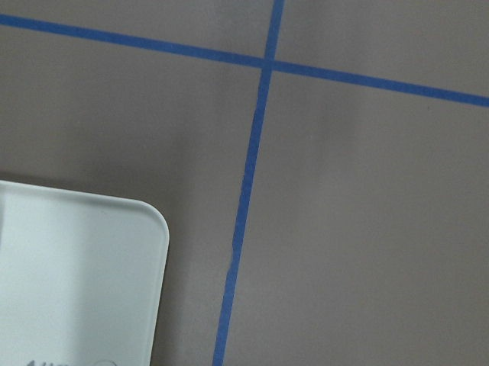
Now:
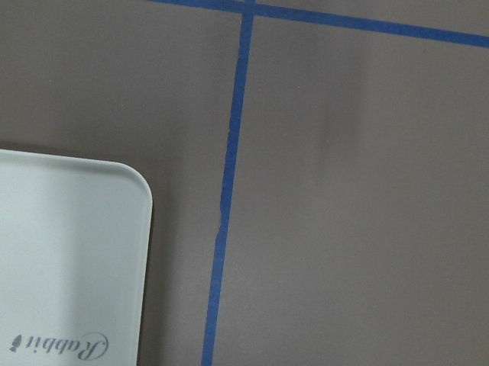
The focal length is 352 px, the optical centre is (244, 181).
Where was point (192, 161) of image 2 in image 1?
[207, 200]
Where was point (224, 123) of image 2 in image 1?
[239, 167]
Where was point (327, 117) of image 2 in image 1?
[335, 165]
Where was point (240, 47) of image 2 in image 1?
[257, 98]
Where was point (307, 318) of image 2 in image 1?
[309, 355]
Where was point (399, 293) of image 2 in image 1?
[398, 334]
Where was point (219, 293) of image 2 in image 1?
[227, 327]
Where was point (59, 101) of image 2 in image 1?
[87, 139]
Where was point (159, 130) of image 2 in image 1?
[178, 171]
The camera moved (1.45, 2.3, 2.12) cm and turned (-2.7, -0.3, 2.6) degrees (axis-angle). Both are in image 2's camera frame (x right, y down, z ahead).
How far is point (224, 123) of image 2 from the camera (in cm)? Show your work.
In image 1: (239, 167)
Lens distortion: small
Without the rotation = (239, 167) rotated by (2.7, 0.3, -2.6) degrees = (240, 151)
Disparity in y = 151 - 123 = 28 px
Pixels from centre = 151 - 181 = -30 px
Depth = (focal length * move down - pixels from centre * move ahead) / disparity = (352 * 2.3 - (-30) * 2.12) / 28 = (809.6 - (-63.6)) / 28 = 873.2 / 28 = 31.2 cm
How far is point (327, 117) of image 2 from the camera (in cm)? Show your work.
In image 1: (335, 165)
Lens distortion: small
Without the rotation = (335, 165) rotated by (2.7, 0.3, -2.6) degrees = (336, 144)
Disparity in y = 144 - 117 = 27 px
Pixels from centre = 144 - 181 = -37 px
Depth = (focal length * move down - pixels from centre * move ahead) / disparity = (352 * 2.3 - (-37) * 2.12) / 27 = (809.6 - (-78.44)) / 27 = 888.04 / 27 = 32.9 cm
